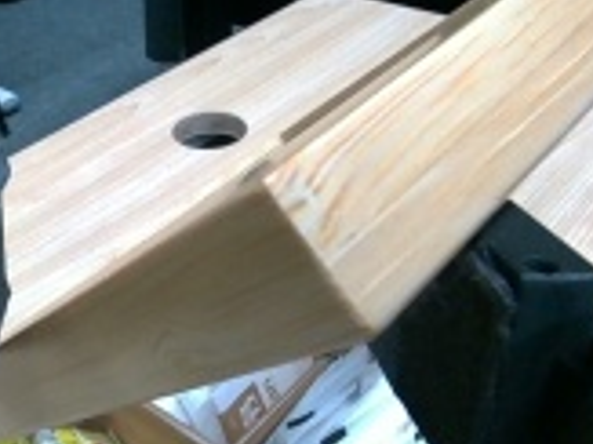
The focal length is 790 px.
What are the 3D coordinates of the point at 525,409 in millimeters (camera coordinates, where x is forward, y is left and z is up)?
(87, -23, -19)

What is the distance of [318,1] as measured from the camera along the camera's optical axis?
0.706m

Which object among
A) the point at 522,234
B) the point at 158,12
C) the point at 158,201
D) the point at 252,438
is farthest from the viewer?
the point at 158,12

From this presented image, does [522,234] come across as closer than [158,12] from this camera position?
Yes

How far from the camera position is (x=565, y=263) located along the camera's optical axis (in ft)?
0.279

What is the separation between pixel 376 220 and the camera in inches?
2.84

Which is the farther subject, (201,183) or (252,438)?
(201,183)

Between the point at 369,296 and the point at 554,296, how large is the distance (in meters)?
0.023

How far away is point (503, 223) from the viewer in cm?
9.2

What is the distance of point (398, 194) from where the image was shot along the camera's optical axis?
0.075m

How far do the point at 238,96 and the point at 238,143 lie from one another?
64mm

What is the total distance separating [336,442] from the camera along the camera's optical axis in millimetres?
238

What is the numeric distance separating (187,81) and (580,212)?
0.279 m

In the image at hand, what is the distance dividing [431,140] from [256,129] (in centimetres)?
45.6

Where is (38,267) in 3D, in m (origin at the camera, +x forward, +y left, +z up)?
(0.412, 0.139, -0.025)

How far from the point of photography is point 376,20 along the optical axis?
0.674m

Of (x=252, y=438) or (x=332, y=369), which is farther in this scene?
(x=332, y=369)

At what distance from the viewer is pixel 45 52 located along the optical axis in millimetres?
2158

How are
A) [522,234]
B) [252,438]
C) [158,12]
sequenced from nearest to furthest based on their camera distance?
1. [522,234]
2. [252,438]
3. [158,12]

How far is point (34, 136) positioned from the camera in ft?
5.893

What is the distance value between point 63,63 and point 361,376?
2.017 metres

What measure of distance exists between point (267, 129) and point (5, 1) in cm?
220.4

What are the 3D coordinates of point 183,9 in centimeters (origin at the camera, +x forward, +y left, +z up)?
(115.5, 16.7, 31.4)
